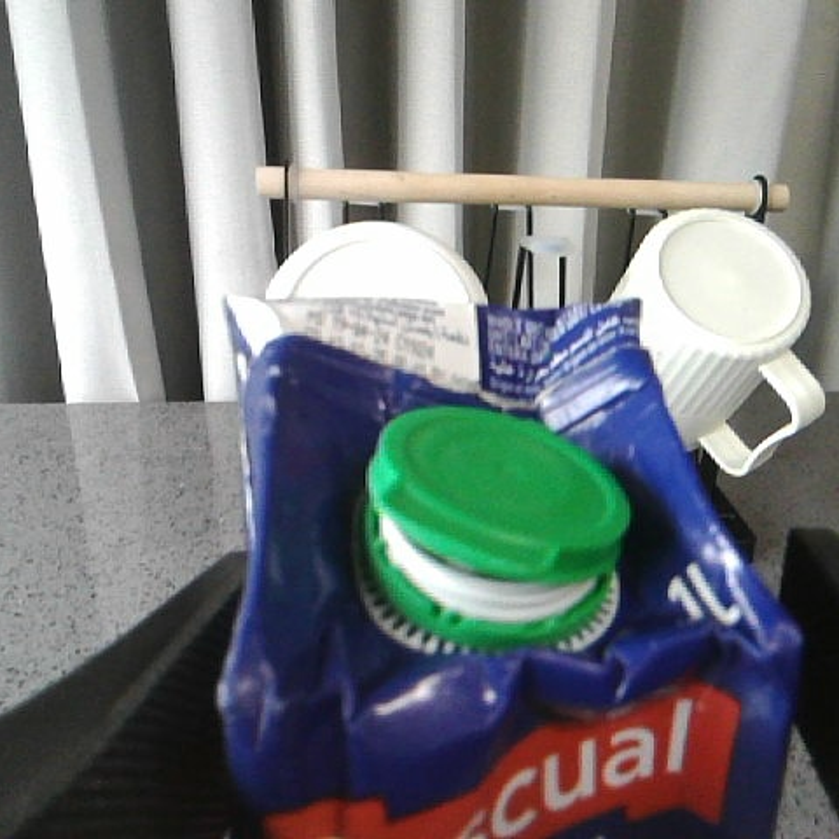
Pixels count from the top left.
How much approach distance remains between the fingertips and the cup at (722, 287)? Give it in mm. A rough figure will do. around 250mm
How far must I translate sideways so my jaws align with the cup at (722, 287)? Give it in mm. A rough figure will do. right: 78mm
